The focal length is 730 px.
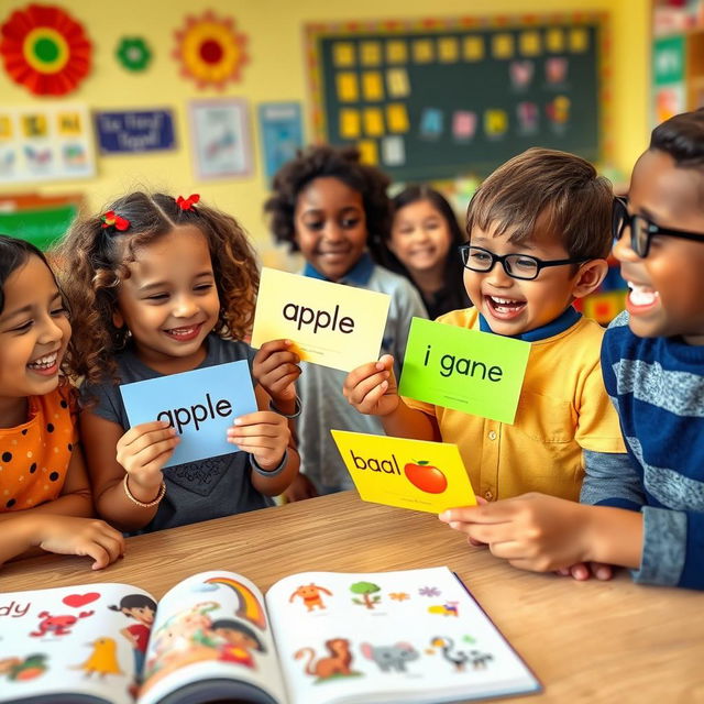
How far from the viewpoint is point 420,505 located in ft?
3.37

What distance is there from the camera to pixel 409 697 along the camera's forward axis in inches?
27.5

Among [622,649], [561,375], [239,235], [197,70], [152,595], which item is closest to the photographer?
[622,649]

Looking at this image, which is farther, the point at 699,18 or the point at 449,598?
the point at 699,18

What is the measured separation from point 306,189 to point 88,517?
1266mm

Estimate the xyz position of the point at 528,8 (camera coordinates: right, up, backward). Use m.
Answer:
(1.19, 2.32, -4.96)

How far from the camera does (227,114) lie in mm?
4504

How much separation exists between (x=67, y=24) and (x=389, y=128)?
6.72 feet

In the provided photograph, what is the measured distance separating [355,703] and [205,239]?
0.87 meters

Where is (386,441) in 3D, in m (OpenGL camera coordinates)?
(0.05, -0.12, -0.98)

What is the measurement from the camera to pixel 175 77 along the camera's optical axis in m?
4.38

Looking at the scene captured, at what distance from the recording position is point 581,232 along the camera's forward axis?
1.17 meters

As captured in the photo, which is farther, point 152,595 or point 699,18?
point 699,18

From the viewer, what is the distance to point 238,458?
1356 mm

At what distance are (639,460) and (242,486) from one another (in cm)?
70

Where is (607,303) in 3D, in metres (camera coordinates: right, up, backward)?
(1.55, 0.30, -4.46)

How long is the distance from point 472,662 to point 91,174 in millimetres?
4241

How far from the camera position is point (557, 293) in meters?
1.17

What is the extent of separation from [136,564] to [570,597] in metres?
0.58

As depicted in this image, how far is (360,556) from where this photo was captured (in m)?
1.00

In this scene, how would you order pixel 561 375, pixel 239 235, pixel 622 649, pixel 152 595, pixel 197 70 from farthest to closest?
pixel 197 70
pixel 239 235
pixel 561 375
pixel 152 595
pixel 622 649

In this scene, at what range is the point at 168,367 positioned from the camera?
1364 millimetres

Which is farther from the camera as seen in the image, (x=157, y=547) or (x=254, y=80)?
(x=254, y=80)
